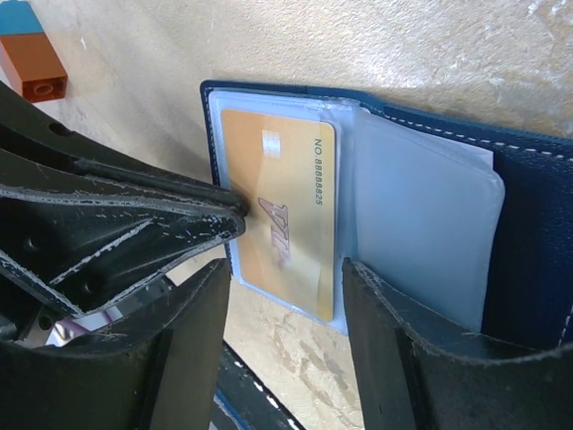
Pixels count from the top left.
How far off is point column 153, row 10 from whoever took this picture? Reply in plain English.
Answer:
Roughly 0.188 m from the viewpoint.
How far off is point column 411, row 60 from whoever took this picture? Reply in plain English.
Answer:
Roughly 0.110 m from the viewpoint.
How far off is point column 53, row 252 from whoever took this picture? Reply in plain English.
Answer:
Roughly 0.156 m from the viewpoint.
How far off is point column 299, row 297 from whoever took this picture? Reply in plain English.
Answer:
Roughly 0.177 m from the viewpoint.
